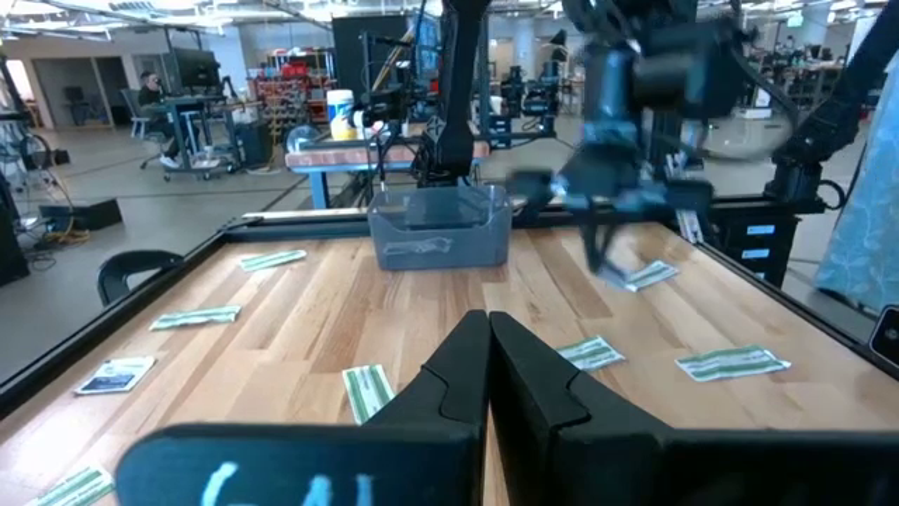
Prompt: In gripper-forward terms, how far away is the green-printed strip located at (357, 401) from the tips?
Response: about 0.216 m

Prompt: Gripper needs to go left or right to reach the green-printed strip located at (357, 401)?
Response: left

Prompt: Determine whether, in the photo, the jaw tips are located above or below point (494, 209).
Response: below

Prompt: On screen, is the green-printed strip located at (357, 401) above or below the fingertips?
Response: below

